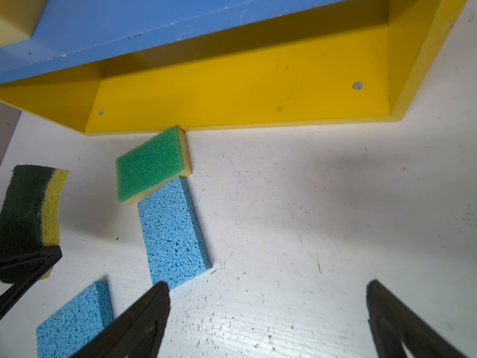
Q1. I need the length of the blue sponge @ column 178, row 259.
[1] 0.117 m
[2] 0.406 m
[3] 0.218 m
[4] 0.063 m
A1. 1

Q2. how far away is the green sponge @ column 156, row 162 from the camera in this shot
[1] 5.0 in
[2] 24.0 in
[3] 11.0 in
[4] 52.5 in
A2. 3

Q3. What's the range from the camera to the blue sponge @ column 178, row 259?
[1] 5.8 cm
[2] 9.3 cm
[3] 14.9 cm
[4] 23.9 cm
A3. 4

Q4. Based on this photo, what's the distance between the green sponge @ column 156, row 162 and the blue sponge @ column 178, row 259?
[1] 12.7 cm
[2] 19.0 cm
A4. 1

